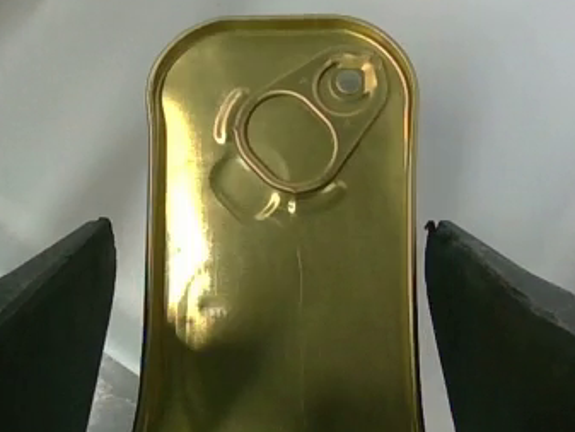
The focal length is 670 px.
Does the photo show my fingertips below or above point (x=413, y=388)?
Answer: above
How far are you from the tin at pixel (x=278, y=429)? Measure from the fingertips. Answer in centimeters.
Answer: 4.0
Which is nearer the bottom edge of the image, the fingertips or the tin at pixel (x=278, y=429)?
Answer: the tin at pixel (x=278, y=429)
